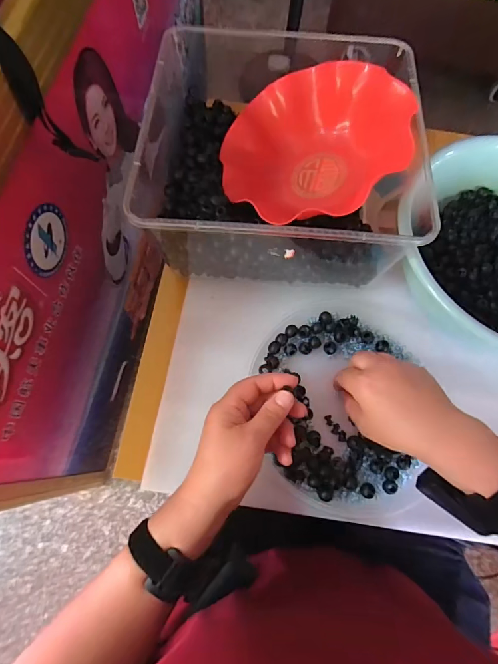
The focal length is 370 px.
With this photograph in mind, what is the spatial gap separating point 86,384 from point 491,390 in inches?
24.84

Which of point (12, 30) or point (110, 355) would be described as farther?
point (110, 355)

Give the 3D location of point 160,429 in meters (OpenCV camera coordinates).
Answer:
(-0.101, 0.112, 0.425)

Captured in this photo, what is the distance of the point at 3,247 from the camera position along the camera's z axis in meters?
0.39

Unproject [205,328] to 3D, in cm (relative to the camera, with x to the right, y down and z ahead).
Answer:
(-5.6, -0.5, 47.5)

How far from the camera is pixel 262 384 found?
1.181 feet

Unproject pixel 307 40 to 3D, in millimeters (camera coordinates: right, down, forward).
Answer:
(197, -975, 1245)

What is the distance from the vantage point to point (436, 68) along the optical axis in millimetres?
1583

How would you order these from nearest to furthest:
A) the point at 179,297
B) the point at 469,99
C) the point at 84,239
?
the point at 179,297 → the point at 84,239 → the point at 469,99

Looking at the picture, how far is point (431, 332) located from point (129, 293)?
23.09 inches

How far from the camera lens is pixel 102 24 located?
21.98 inches

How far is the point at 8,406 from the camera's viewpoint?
45.3 cm

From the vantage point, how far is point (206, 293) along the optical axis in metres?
0.48

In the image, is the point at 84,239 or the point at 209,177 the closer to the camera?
the point at 209,177

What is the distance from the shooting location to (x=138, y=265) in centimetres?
80.3

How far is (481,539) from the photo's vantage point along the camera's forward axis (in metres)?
0.35

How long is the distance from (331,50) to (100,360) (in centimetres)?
137.0

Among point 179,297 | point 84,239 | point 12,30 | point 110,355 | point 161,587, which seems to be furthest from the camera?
point 110,355

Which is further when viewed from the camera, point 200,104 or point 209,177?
point 200,104

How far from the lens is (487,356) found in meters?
0.47

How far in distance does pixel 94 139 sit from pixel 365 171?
384mm

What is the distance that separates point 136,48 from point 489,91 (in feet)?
4.87

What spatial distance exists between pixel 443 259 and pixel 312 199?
0.633 ft
